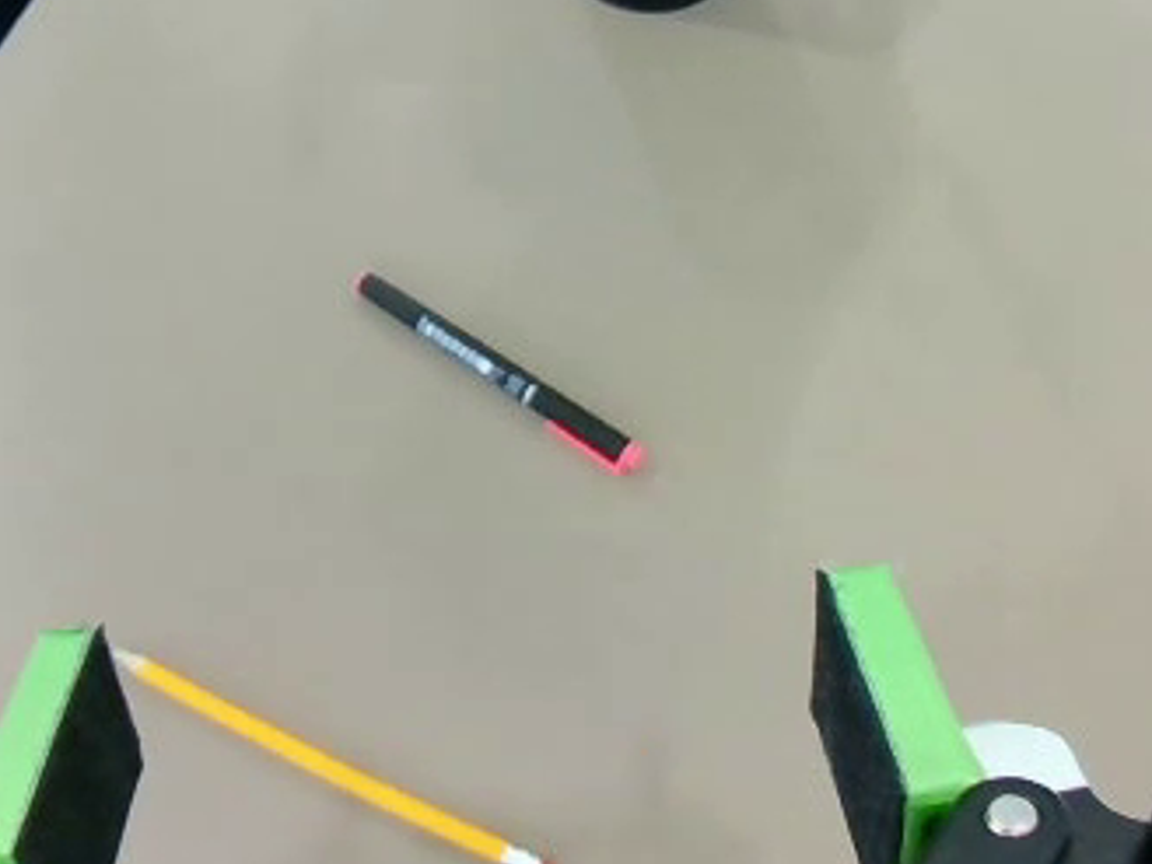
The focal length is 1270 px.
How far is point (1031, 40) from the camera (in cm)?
53.2
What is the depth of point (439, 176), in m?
0.540
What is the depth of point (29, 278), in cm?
54.5
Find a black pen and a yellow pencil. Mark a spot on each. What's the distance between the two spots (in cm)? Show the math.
Black pen: at (572, 425), depth ~ 47.8 cm
Yellow pencil: at (495, 848), depth ~ 41.5 cm
Gap across the image ~ 14.8 cm
Depth gap = 47.8 - 41.5 = 6.3 cm
Total distance = sqrt(gap across the image**2 + depth gap**2) = sqrt(14.8**2 + 6.3**2) = 16.1 cm
